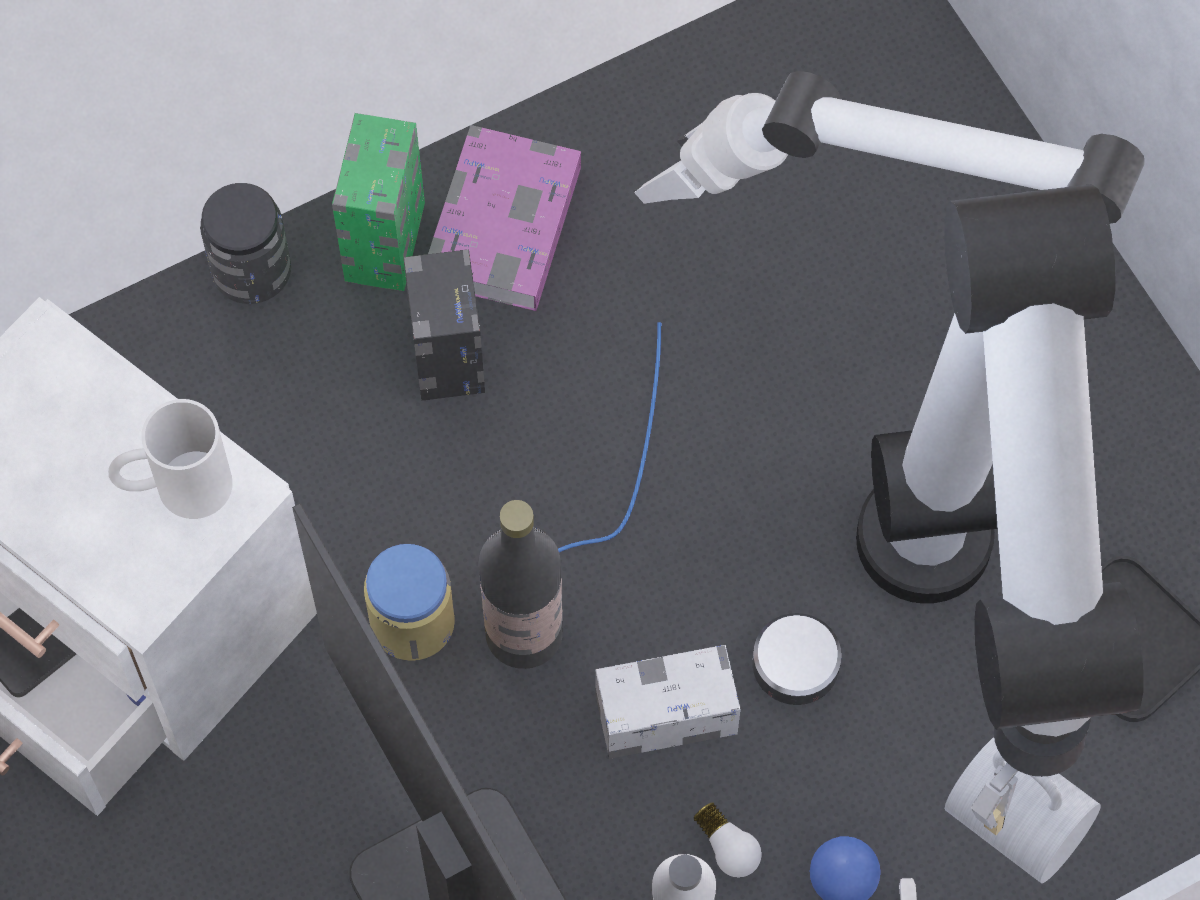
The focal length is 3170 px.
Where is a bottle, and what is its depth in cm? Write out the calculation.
Position in the image: (521, 590)
Edges: (481, 585), (560, 582)
Size in the image = √((560 − 481)² + (585 − 582)²) = 79 px
Physical size ≈ 7.3 cm
Distance = focal length × physical size / size in the image = 3170 × 7.3 / 79 = 292.9 cm
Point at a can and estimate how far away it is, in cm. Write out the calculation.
Position in the image: (796, 659)
Edges: (796, 613), (796, 704)
Size in the image = 704 − 613 = 91 px
Physical size ≈ 8.9 cm
Distance = focal length × physical size / size in the image = 3170 × 8.9 / 91 = 310.0 cm
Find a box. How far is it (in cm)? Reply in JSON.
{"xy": [378, 201], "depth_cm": 311.0}
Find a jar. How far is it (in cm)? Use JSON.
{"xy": [409, 602], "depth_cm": 300.1}
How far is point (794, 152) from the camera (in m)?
2.949
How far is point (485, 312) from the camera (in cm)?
325.1
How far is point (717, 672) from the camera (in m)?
3.016
